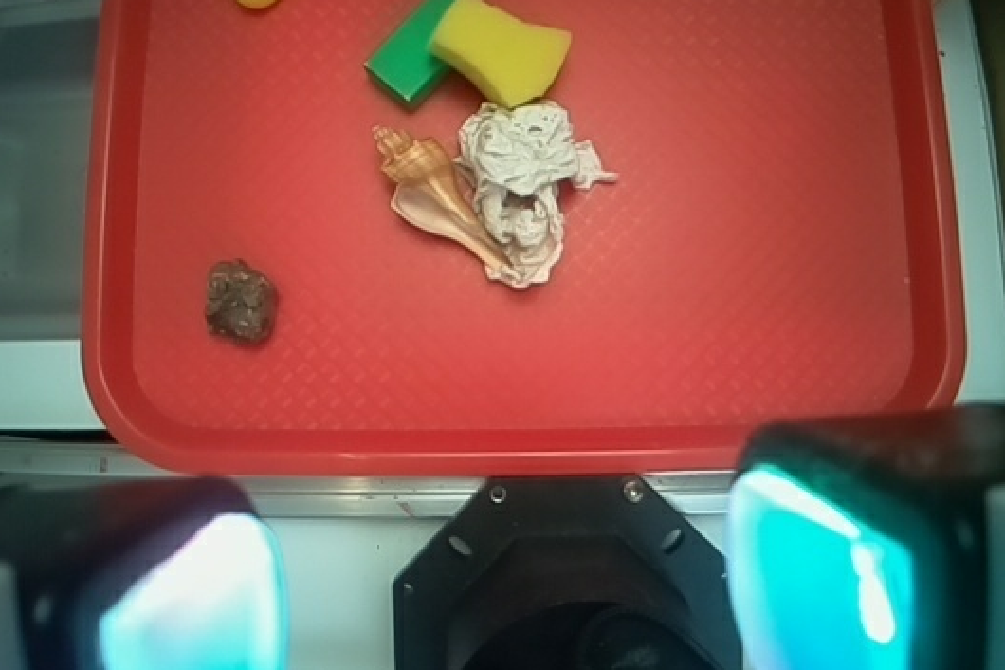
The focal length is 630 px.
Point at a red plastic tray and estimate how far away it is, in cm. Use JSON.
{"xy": [732, 344], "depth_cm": 28.9}
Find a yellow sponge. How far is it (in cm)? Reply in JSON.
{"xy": [499, 46], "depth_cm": 27.3}
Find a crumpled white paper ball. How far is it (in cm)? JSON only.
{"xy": [529, 162], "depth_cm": 26.3}
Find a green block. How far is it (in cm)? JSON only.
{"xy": [406, 46], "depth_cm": 29.1}
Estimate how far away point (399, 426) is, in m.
0.286
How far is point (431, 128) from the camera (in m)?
0.299
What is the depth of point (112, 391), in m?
0.274
